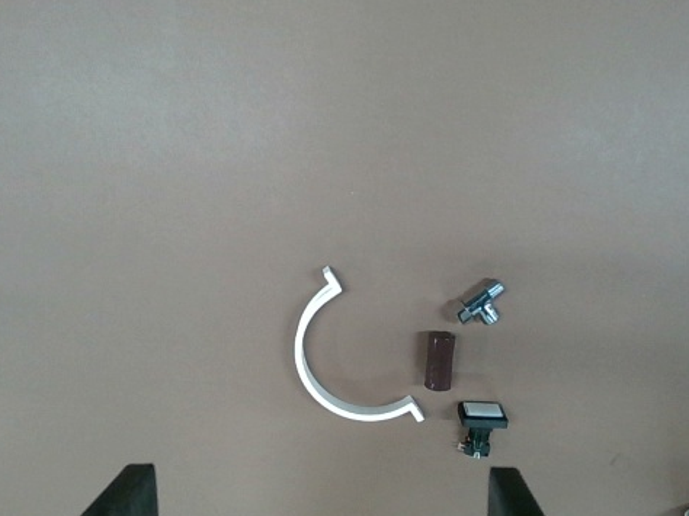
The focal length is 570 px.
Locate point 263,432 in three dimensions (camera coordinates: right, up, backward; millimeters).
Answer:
(-93, -201, -641)

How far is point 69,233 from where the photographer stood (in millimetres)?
606

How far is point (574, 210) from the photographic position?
60.6 centimetres

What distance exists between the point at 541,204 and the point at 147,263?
0.43 meters

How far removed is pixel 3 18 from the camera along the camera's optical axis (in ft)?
1.88

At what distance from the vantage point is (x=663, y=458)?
65.0cm

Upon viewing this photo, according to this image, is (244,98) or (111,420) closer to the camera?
(244,98)

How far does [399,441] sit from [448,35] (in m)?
0.45

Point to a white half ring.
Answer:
(313, 384)

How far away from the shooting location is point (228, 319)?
0.62 metres

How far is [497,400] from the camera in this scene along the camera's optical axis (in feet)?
2.09

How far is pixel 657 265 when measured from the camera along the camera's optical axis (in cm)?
61.5

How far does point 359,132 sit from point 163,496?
47.4 centimetres

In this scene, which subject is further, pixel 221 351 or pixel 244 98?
pixel 221 351

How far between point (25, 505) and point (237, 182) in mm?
457

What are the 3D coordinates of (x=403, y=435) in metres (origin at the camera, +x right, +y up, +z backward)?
(0.068, -0.206, -0.642)

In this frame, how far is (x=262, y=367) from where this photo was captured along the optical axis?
24.78 inches
